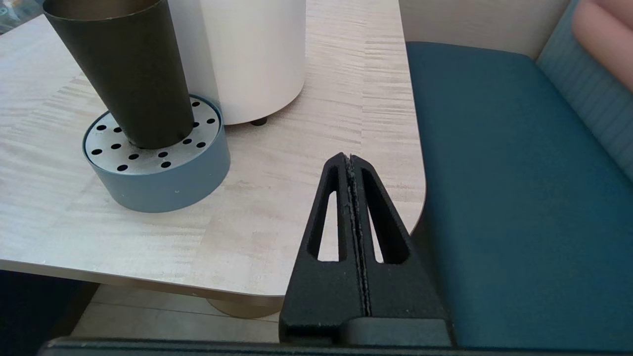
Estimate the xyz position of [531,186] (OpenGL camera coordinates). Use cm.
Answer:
(50.4, -1.6, -73.8)

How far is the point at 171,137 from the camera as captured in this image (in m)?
0.275

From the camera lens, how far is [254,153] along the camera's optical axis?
0.344m

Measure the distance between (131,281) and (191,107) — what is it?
157mm

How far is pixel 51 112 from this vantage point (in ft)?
1.289

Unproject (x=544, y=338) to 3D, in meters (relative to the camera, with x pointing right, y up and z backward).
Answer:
(0.375, -0.261, -0.515)

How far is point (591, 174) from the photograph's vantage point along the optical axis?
0.770 meters

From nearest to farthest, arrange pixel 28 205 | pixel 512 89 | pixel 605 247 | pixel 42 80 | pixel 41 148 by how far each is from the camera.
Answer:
pixel 28 205 → pixel 41 148 → pixel 42 80 → pixel 605 247 → pixel 512 89

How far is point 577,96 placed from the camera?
100.2 cm

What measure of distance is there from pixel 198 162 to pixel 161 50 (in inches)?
3.61

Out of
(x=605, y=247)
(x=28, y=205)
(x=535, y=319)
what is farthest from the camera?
(x=605, y=247)

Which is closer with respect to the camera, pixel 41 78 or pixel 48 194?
pixel 48 194

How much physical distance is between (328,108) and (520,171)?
0.610 metres

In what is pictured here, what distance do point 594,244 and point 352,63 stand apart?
0.615 m

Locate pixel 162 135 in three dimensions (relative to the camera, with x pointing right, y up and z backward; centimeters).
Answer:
(-13.0, 3.7, -26.9)

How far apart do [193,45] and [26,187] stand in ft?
0.703

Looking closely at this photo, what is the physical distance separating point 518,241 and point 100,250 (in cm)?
70.0

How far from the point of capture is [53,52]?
1.650 ft

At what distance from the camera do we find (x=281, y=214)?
28.9 centimetres

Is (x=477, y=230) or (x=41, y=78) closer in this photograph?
(x=41, y=78)

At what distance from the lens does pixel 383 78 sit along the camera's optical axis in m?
0.462

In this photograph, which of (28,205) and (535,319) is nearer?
(28,205)

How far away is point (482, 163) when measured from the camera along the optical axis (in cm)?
78.2
